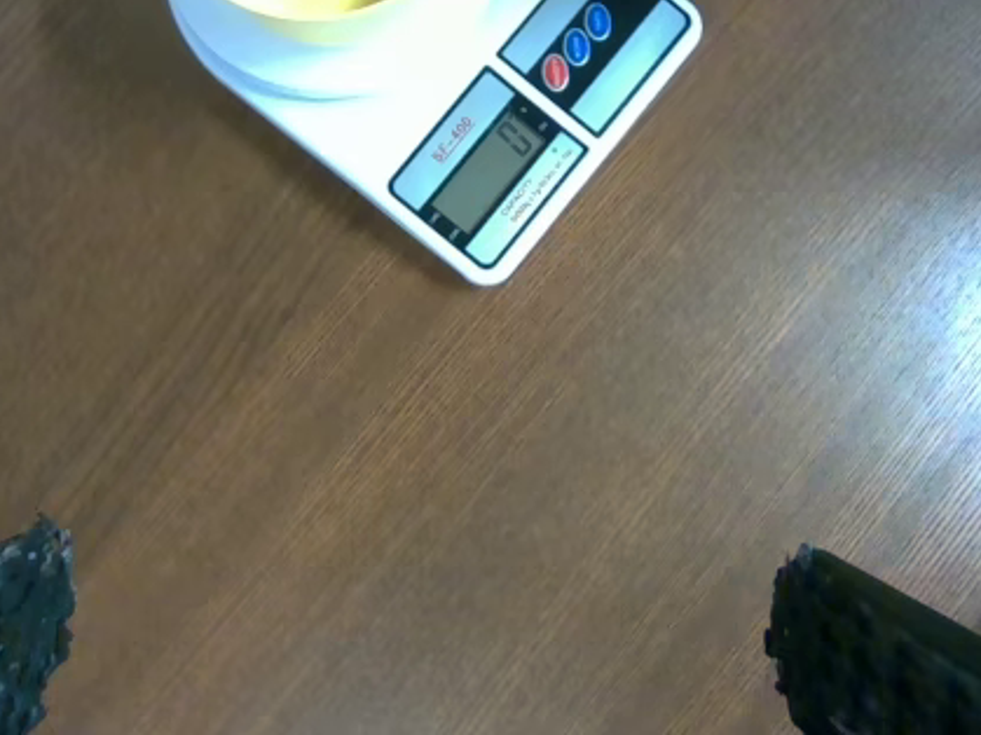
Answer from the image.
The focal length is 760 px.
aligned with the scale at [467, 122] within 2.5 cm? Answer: Yes
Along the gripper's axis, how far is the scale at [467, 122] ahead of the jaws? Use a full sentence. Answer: The approach-axis offset between the TCP and the scale at [467, 122] is 24.8 cm.
